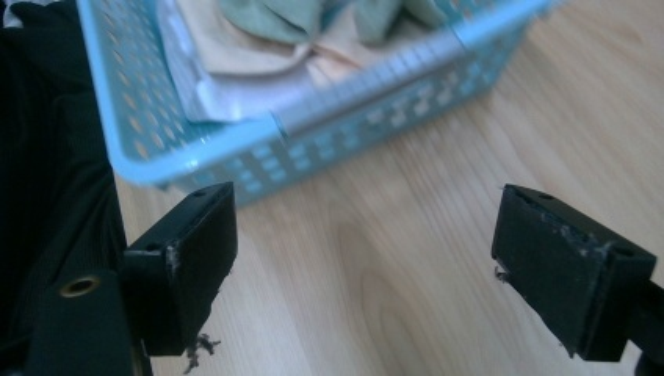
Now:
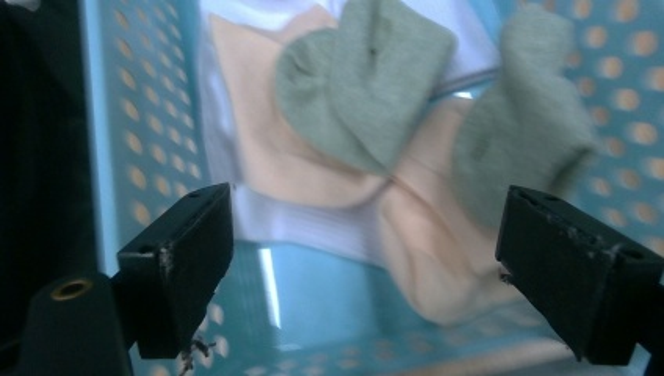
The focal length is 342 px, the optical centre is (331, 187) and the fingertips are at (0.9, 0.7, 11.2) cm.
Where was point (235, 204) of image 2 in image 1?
[198, 94]
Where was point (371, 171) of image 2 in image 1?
[298, 40]
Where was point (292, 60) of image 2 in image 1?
out of view
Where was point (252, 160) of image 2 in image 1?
[206, 48]
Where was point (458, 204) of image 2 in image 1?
[362, 44]
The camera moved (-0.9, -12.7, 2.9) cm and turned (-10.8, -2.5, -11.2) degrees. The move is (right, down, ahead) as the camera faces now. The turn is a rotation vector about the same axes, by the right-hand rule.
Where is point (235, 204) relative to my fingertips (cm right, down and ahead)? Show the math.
In image 1: (198, 94)
Lens distortion: small
Without the rotation = (198, 94) rotated by (10.8, 2.5, 11.2) degrees = (233, -3)
Disparity in y = -3 - 204 = -207 px
Pixels from centre = -3 - 187 = -190 px
Depth = (focal length * move down - pixels from centre * move ahead) / disparity = (342 * (-12.7) - (-190) * 2.9) / (-207) = (-4343.4 - (-551)) / (-207) = -3792.4 / (-207) = 18.3 cm
Right of the camera = (x - centre x) * depth / focal length = (235 - 331) * 18.3 / 342 = -5.1 cm
Down from the camera = (y - centre y) * depth / focal length = (204 - 187) * 18.3 / 342 = 0.9 cm
From the fingertips = (right, down, depth) - fingertips = (-5.1, 0.9, 18.3) - (0.9, 0.7, 11.2) = (-6.0, 0.2, 7.1) cm
Between the fingers? no
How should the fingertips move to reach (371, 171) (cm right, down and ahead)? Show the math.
In image 1: (298, 40)
Lens distortion: small
Without the rotation = (298, 40) rotated by (10.8, 2.5, 11.2) degrees = (349, -46)
Disparity in y = -46 - 171 = -217 px
Pixels from centre = -46 - 187 = -233 px
Depth = (focal length * move down - pixels from centre * move ahead) / disparity = (342 * (-12.7) - (-233) * 2.9) / (-217) = (-4343.4 - (-675.7)) / (-217) = -3667.7 / (-217) = 16.9 cm
Right of the camera = (x - centre x) * depth / focal length = (371 - 331) * 16.9 / 342 = 2.0 cm
Down from the camera = (y - centre y) * depth / focal length = (171 - 187) * 16.9 / 342 = -0.8 cm
From the fingertips = (right, down, depth) - fingertips = (2.0, -0.8, 16.9) - (0.9, 0.7, 11.2) = (1.1, -1.5, 5.7) cm
Between the fingers? no
